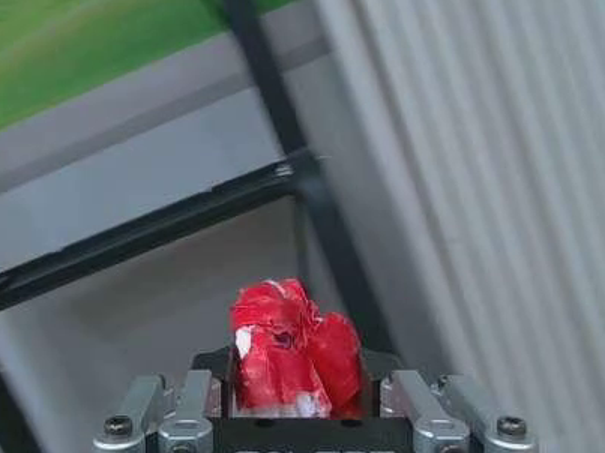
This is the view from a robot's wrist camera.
Input: Find the depth of the surface at (158,362).
a: 1337 millimeters
b: 930 millimeters
c: 1924 millimeters
d: 646 millimeters
Output: b
Input: Let me check the distance from the surface at (482,216) to the surface at (155,255).
a: 1648 millimeters
b: 257 millimeters
c: 887 millimeters
d: 477 millimeters
Output: d
Input: What's the depth of the surface at (482,216) in this frame?
a: 430 millimeters
b: 250 millimeters
c: 146 millimeters
d: 740 millimeters
Output: d
Input: Check which of the surface at (416,251) and the surface at (155,255) is farther from the camera.
a: the surface at (155,255)
b: the surface at (416,251)
Output: a
Input: Which is closest to the camera between the surface at (554,72) and the surface at (149,158)?
a: the surface at (554,72)
b: the surface at (149,158)
Output: a
Input: I want to know how far the surface at (482,14) is from the camera.
a: 701 millimeters
b: 1168 millimeters
Output: a
Input: Based on this photo, what's the distance between the surface at (554,72) and the surface at (158,362)?
a: 1403 millimeters
b: 347 millimeters
c: 698 millimeters
d: 2823 millimeters
Output: c
